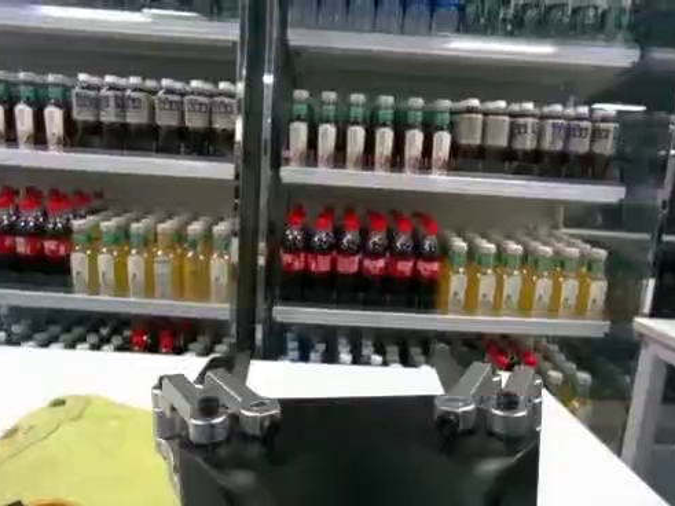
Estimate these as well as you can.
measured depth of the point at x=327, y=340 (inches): 54.2
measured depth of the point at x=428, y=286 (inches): 47.8
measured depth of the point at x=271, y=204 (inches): 43.3
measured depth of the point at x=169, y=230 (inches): 46.8
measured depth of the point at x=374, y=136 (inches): 47.0
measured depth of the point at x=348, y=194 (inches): 56.7
